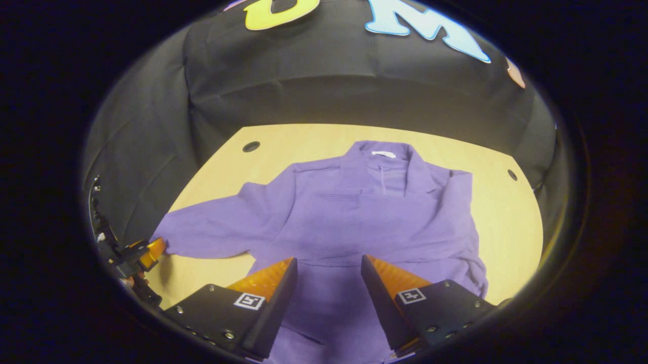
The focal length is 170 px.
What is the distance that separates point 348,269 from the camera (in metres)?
0.187

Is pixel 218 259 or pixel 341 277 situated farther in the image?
pixel 218 259

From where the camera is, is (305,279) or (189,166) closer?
(305,279)

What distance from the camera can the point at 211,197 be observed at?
1.044ft

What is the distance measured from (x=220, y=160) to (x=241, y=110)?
23.4cm

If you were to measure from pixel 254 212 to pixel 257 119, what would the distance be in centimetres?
42.3

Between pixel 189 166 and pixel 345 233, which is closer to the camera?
pixel 345 233

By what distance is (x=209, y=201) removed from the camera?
29.9 centimetres

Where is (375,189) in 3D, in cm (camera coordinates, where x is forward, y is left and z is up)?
(28.7, -9.4, -0.7)

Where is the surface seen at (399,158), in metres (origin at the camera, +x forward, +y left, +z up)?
(0.324, -0.164, 0.068)

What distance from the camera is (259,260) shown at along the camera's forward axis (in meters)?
0.210

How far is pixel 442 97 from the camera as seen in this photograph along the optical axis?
0.968 ft

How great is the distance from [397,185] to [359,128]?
0.842 ft

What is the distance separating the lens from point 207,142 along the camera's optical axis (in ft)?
2.068

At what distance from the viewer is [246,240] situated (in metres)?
0.235

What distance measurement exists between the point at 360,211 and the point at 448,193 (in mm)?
158

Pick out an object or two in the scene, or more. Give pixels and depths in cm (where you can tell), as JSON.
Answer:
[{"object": "wooden worktop", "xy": [511, 223]}, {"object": "purple collared sweater", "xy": [364, 217], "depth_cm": 24.4}]

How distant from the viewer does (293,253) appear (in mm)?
214
